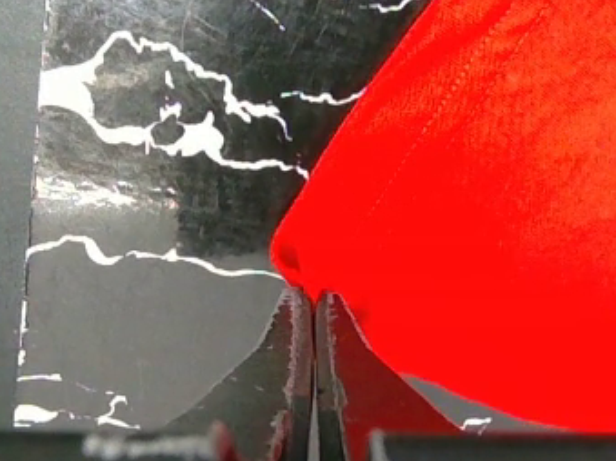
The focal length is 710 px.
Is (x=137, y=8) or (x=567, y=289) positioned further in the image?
(x=567, y=289)

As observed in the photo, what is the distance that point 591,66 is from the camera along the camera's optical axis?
15.0cm

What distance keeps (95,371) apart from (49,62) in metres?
0.076

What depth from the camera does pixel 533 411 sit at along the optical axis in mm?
184

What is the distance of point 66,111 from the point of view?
0.149 metres

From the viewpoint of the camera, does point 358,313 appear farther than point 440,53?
Yes

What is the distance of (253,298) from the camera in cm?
17.1

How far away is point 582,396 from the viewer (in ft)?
0.601

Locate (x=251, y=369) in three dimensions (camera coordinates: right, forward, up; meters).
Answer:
(-0.008, 0.103, -0.020)

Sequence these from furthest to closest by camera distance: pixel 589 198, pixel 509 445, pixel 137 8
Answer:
pixel 589 198 > pixel 137 8 > pixel 509 445

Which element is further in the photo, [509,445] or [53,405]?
[53,405]

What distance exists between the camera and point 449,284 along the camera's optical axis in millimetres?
169

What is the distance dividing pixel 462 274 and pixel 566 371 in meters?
0.040

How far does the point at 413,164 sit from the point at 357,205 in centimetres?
1.6

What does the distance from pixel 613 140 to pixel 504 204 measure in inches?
1.10

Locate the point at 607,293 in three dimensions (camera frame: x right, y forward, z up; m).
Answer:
(0.074, 0.173, -0.015)

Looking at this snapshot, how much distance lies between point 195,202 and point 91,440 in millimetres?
126

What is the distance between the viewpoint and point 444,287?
169mm

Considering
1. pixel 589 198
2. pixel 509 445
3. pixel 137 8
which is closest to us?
pixel 509 445

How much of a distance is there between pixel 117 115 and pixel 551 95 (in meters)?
0.093

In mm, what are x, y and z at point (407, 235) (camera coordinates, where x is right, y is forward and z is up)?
(23, 163, -1)

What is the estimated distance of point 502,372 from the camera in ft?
0.587

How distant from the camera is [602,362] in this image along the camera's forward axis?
7.07 inches
